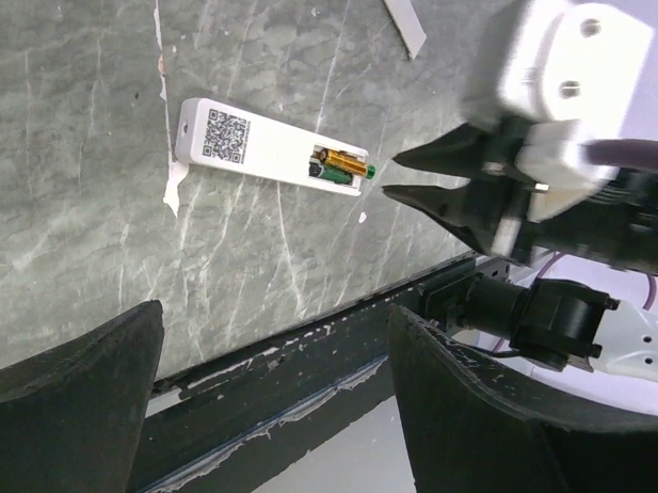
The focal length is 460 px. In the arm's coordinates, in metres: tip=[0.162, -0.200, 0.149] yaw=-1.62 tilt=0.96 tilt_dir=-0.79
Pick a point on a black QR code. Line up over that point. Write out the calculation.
Black QR code: pixel (228, 127)
Where the gripper would land: (102, 245)
Offset right in the picture: about 0.066 m
Offset up in the picture: about 0.063 m
Picture right, in the arm's axes = (cos(yaw), sin(yaw)) = (cos(-1.62), sin(-1.62)) = (-0.049, -0.999)
Picture up, in the arm's axes = (-sin(yaw), cos(yaw)) = (0.999, -0.049)
Move = offset right * picture right + offset up * picture up = 0.066 * (-0.049, -0.999) + 0.063 * (0.999, -0.049) = (0.060, -0.069) m
New position = tip + move = (0.162, -0.200) + (0.060, -0.069) = (0.222, -0.269) m
Length of the move = sqrt(0.060^2 + (-0.069)^2) = 0.091 m
Lined up to begin with (within 0.02 m)? 0.091 >= 0.02, so no
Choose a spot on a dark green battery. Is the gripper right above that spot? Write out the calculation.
Dark green battery: pixel (329, 173)
Where the gripper would land: (102, 245)
Offset right in the picture: about 0.152 m
Offset up in the picture: about 0.035 m
Picture right, in the arm's axes = (cos(yaw), sin(yaw)) = (cos(-1.62), sin(-1.62)) = (-0.049, -0.999)
Picture up, in the arm's axes = (-sin(yaw), cos(yaw)) = (0.999, -0.049)
Move = offset right * picture right + offset up * picture up = 0.152 * (-0.049, -0.999) + 0.035 * (0.999, -0.049) = (0.028, -0.154) m
New position = tip + move = (0.162, -0.200) + (0.028, -0.154) = (0.190, -0.354) m
Length of the move = sqrt(0.028^2 + (-0.154)^2) = 0.157 m
Lined up (within 0.02 m)? 0.157 >= 0.02, so no
